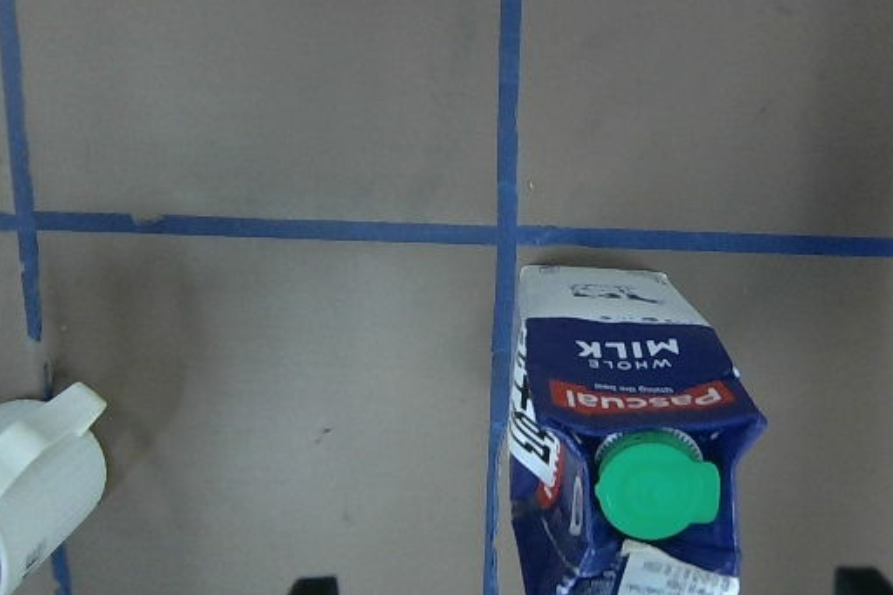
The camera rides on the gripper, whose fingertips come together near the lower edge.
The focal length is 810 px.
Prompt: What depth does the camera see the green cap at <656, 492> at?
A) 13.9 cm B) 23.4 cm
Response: B

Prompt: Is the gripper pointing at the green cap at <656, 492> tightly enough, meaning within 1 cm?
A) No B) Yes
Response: A

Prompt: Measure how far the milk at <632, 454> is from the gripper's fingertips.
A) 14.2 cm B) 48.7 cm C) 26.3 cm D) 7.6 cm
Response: D

